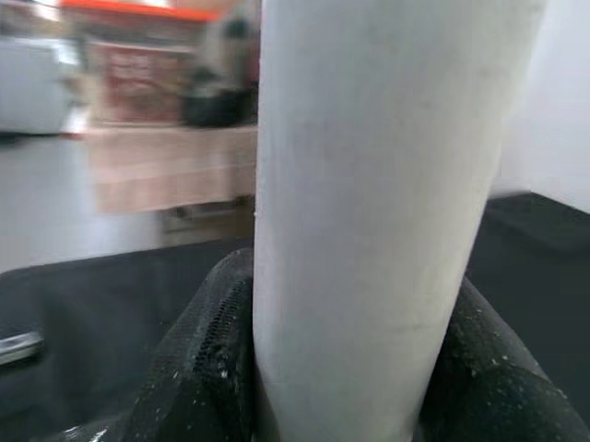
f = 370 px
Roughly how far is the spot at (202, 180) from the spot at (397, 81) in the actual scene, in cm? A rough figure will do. ~95 centimetres.
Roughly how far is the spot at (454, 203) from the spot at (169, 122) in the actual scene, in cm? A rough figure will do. ~94 centimetres.
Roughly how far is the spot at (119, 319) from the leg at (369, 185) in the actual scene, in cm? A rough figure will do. ~32 centimetres.
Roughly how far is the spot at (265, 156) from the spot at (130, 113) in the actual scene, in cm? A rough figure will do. ~93 centimetres.
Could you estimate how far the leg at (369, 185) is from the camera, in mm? ~51 millimetres.
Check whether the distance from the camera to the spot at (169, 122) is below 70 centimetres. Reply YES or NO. NO.
